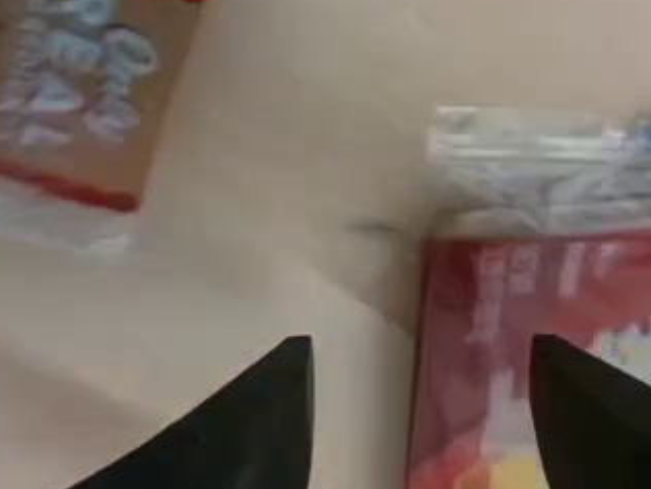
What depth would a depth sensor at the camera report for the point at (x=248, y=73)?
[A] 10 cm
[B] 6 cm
[A]
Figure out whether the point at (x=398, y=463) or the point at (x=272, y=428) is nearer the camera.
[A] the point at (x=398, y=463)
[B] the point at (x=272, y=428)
[B]
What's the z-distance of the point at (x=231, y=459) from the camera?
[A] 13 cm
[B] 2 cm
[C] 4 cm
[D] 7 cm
[D]
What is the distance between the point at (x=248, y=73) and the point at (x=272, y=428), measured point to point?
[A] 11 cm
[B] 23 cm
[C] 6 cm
[C]
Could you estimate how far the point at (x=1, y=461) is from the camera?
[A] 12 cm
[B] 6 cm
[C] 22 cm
[A]
